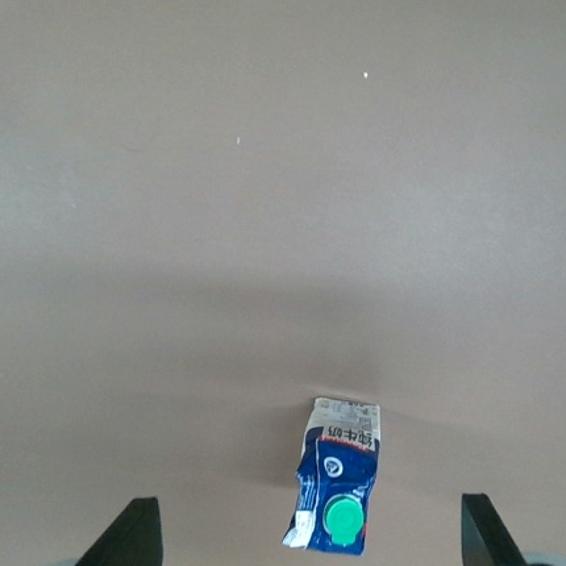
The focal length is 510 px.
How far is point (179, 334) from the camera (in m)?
0.595
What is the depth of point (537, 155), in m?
0.559
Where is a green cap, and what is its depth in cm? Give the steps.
Location: (344, 512)
Edges: (344, 496), (344, 545)
Apparent size = 545 - 496 = 49 px
Actual size ≈ 3.8 cm
Distance from the camera = focal length · actual size / apparent size = 510 · 3.8 / 49 = 39.6 cm
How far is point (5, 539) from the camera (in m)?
0.631
